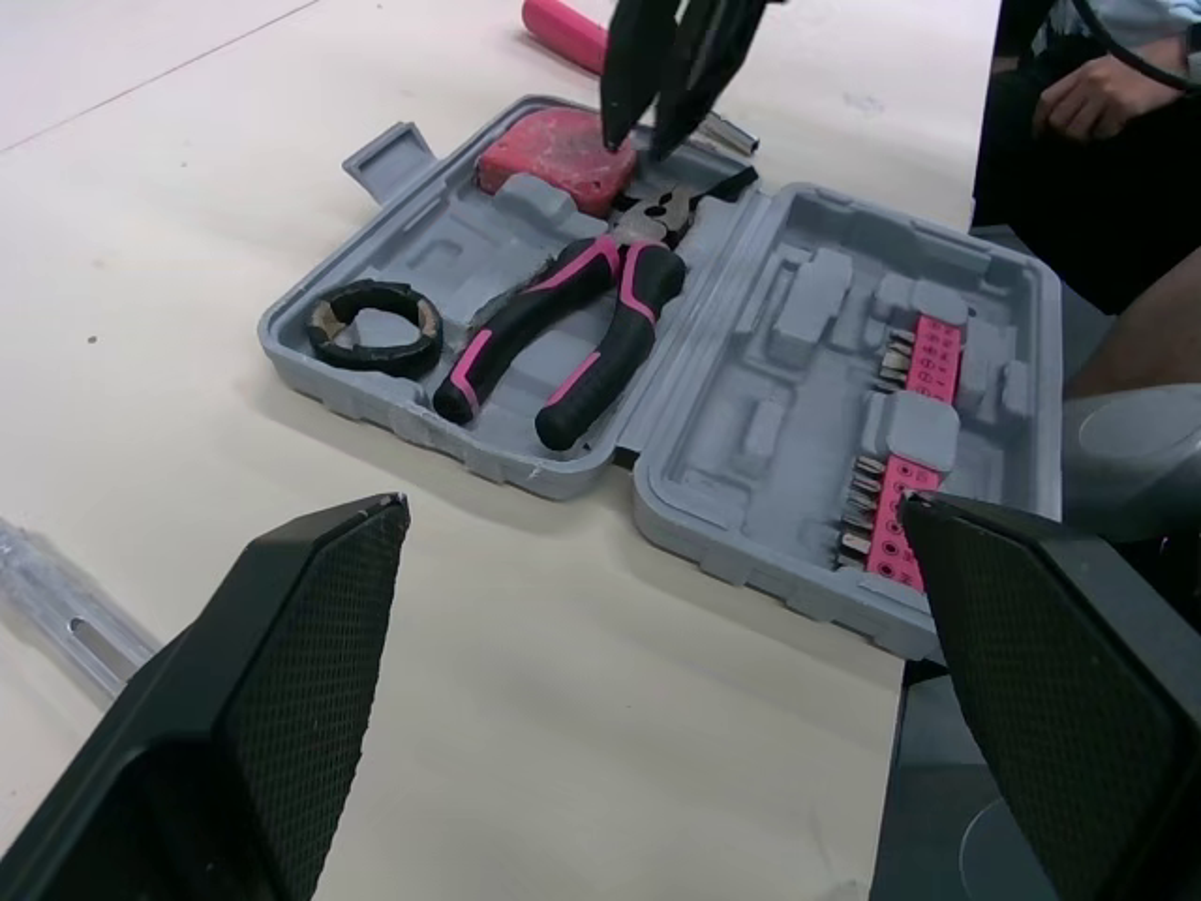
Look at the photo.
How wide should I open the fingers to get around the black tape roll? -> ~4.4 cm
Which is closer: the pink handle near (573, 36), the black tape roll? -> the black tape roll
I need the actual distance from the black tape roll near (406, 361) to the pink handle near (573, 36), not the on-screen one. -> ~28.2 cm
